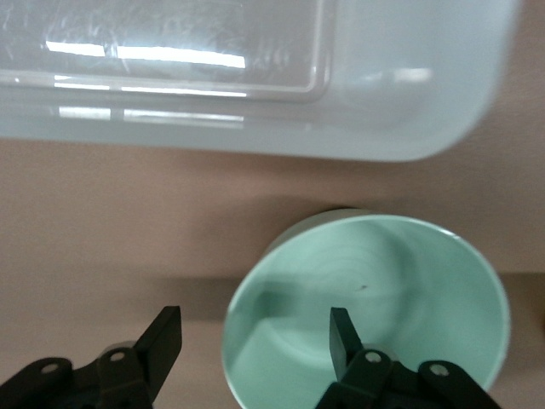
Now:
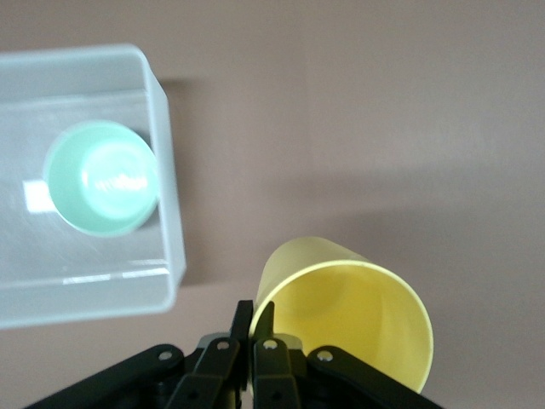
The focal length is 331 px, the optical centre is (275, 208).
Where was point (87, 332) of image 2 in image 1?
[66, 219]
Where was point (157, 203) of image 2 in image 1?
out of view
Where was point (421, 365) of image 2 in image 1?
moved
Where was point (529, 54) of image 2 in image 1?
out of view
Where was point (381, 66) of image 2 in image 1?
out of view
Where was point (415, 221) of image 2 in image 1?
out of view
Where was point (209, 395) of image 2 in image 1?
on the gripper
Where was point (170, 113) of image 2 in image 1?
out of view
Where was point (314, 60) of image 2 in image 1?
out of view
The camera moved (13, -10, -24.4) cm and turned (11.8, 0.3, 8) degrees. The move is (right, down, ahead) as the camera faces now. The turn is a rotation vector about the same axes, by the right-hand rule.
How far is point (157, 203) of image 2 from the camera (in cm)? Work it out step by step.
In image 1: out of view, so can't triangulate
Depth by eye ≈ 39.9 cm
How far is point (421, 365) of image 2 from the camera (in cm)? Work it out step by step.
In image 1: it moved, so can't triangulate
Depth by eye ≈ 13.7 cm
